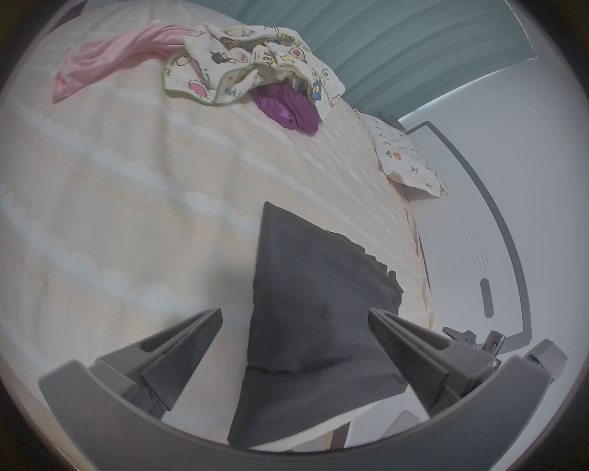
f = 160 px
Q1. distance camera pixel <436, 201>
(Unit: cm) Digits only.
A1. 65.5

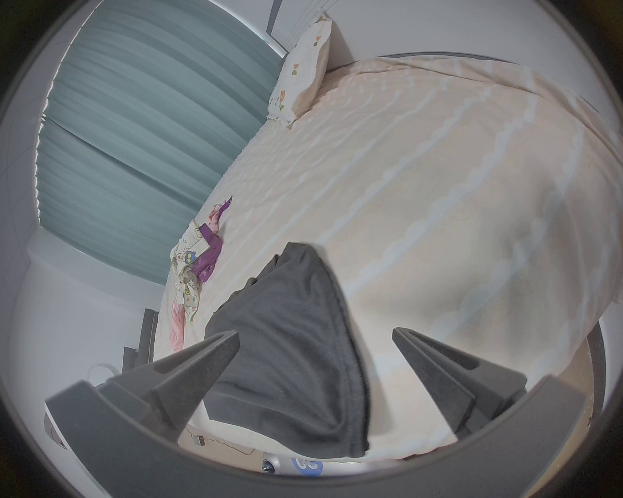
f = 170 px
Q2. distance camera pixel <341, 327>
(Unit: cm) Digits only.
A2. 14.7

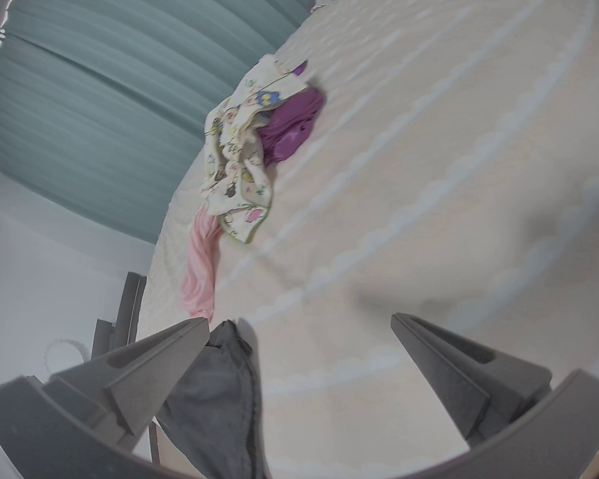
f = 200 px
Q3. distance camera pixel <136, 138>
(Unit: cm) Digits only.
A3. 123.0

